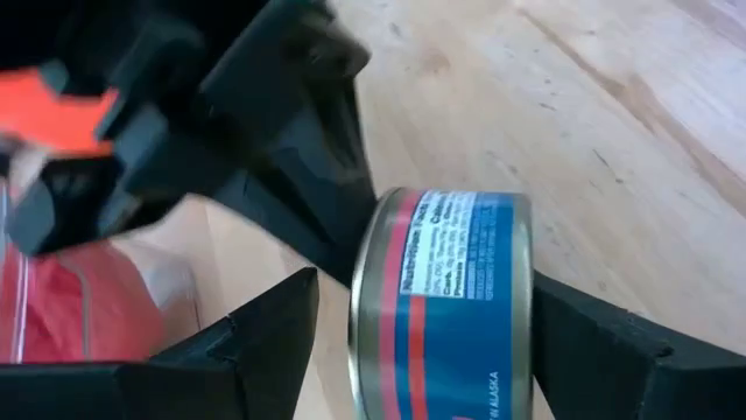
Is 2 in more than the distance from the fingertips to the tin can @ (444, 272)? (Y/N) Y
